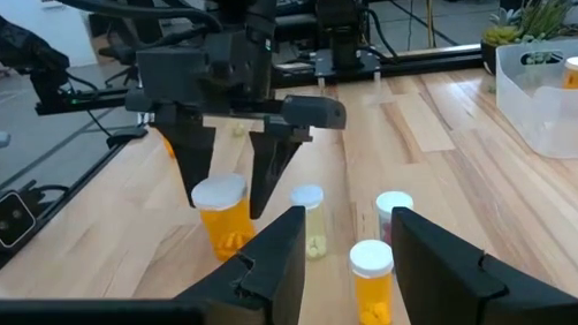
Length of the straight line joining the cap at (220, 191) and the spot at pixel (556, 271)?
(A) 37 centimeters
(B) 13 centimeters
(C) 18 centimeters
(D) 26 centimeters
(D)
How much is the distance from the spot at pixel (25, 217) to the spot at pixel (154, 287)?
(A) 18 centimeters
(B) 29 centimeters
(A)
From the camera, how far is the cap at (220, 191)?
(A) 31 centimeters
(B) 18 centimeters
(A)
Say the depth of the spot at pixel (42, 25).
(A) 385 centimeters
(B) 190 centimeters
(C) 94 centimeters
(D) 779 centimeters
(A)
